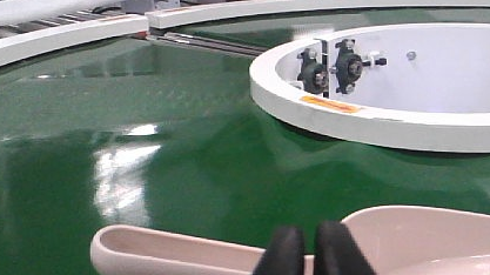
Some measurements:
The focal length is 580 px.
<question>move needed by the fingertips to reach the dustpan at (452, 273), gripper frame
Use a full sentence.</question>
<answer>In gripper coordinates, the offset from the fingertips to the dustpan at (452, 273) is 11.0 cm to the right, 18.6 cm down and 24.4 cm forward.</answer>
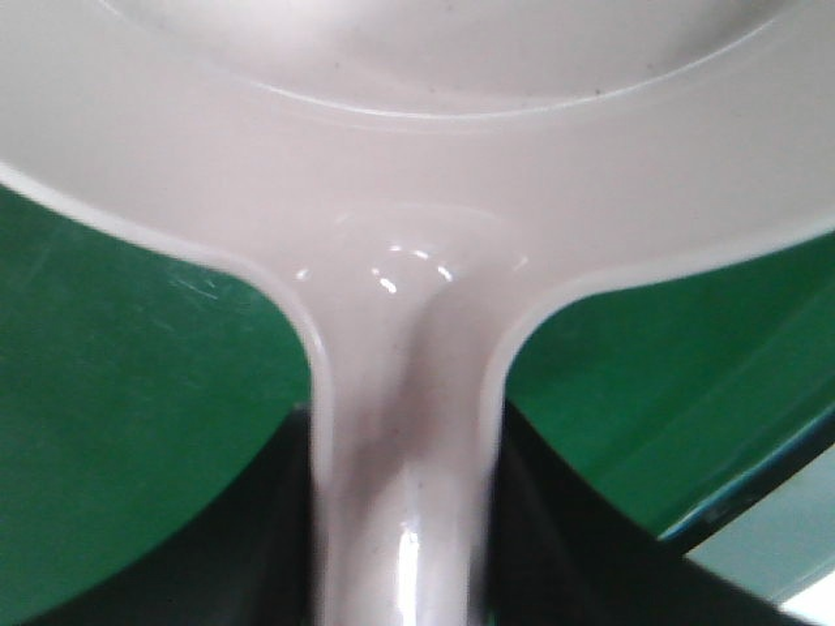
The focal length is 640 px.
<question>move needed by the fingertips to reach the dustpan at (418, 170), gripper frame
Use a full sentence.</question>
<answer>In gripper coordinates, the offset from the fingertips to the dustpan at (418, 170) is 0.5 cm to the right, 4.3 cm up and 4.1 cm forward.</answer>
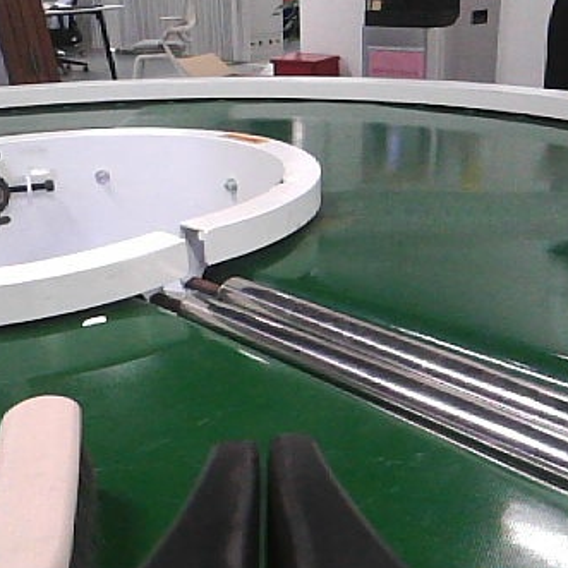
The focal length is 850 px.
<question>move needed by the fingertips to reach the broom, gripper frame
Use a full sentence.</question>
<answer>In gripper coordinates, the offset from the fingertips to the broom is 8.2 cm to the left, 12.3 cm down and 15.6 cm forward.</answer>
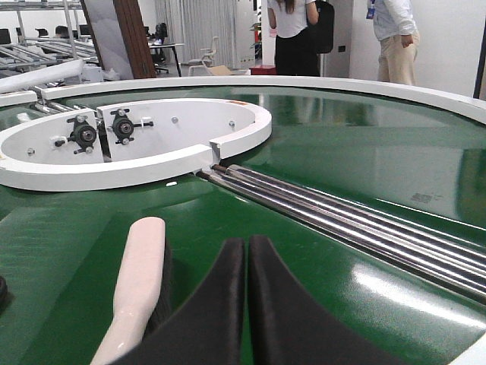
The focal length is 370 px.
<question>move needed by the fingertips to reach the broom, gripper frame
Use a full sentence.</question>
<answer>In gripper coordinates, the offset from the fingertips to the broom is 8.3 cm to the left, 12.3 cm down and 16.2 cm forward.</answer>
